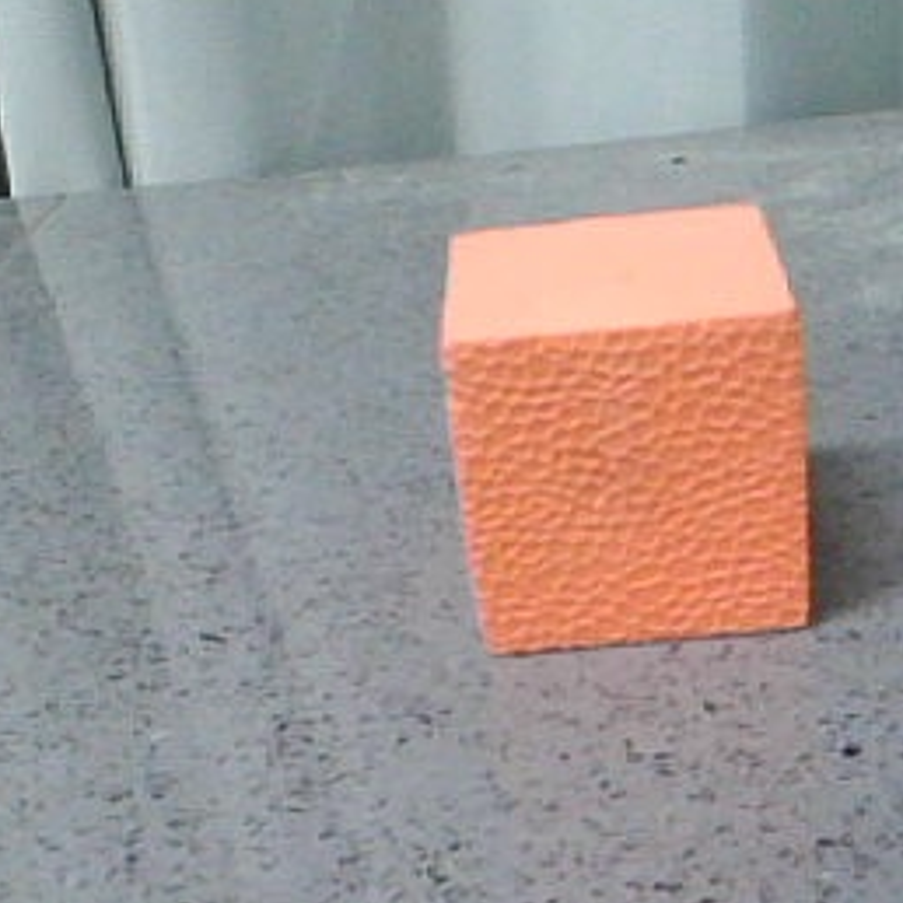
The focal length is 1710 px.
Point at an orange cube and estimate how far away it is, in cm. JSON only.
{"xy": [621, 344], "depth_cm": 28.5}
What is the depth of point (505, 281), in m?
0.309
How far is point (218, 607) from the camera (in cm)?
35.1
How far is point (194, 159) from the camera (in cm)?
63.8
